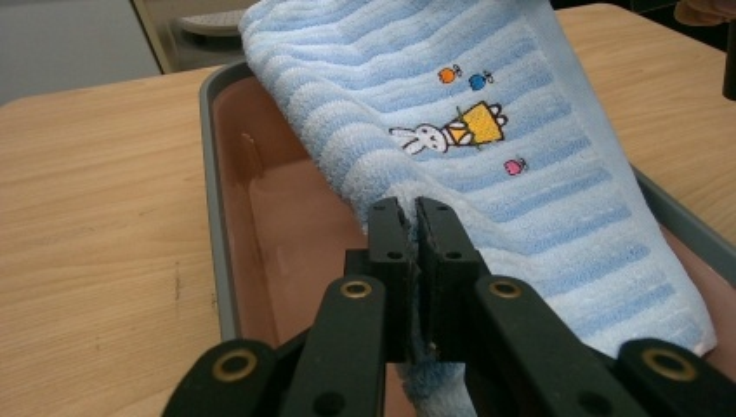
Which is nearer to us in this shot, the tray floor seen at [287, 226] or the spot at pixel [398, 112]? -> spot at pixel [398, 112]
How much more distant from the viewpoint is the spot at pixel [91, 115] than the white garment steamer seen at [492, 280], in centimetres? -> not in frame
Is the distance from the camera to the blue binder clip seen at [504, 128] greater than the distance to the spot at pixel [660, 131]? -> no blue binder clip in this image
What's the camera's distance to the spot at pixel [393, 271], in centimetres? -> 7.9
